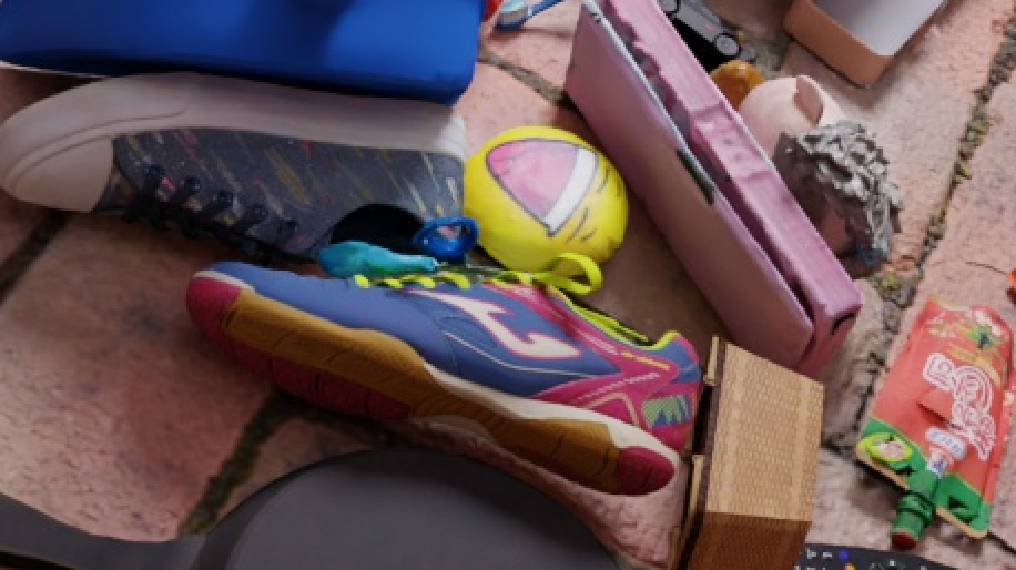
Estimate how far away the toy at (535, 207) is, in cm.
107.5
